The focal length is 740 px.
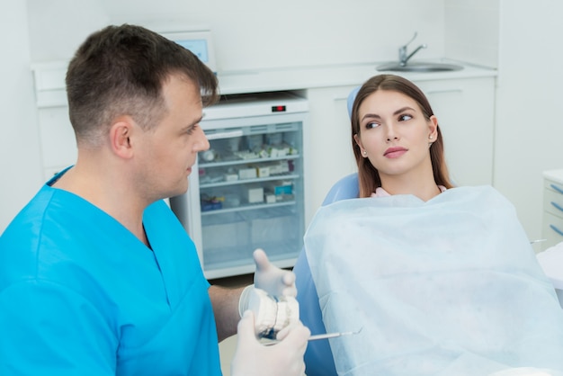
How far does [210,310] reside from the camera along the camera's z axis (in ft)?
5.33

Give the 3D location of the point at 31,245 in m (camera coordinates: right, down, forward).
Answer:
(-0.42, 0.10, 1.24)

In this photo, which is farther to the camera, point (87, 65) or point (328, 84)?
point (328, 84)

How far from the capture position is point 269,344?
1.35m

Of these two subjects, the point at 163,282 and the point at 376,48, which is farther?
the point at 376,48

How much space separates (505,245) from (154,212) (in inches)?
34.9

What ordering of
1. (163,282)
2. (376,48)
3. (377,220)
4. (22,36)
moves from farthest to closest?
(376,48)
(22,36)
(377,220)
(163,282)

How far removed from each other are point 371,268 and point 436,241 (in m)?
0.21

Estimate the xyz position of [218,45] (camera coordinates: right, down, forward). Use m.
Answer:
(-0.33, -0.75, 3.87)

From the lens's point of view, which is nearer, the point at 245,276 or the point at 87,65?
the point at 87,65

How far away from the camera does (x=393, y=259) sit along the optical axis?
182cm

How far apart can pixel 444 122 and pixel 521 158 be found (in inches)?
16.7

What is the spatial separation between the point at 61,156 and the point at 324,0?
5.44 feet

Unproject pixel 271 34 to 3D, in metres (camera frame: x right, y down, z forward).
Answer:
(-0.06, -0.83, 3.97)

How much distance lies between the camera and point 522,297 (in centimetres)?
178

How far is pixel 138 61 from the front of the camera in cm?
130

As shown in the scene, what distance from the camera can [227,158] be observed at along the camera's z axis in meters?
3.56

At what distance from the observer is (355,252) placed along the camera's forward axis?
1.83m

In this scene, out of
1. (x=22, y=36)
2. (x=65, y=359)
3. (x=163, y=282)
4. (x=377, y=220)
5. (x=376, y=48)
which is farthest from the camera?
(x=376, y=48)

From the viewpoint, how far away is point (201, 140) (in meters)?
1.42

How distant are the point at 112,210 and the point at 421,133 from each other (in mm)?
1014

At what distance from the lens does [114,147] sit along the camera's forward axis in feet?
4.33

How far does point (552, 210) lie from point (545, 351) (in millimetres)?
1068
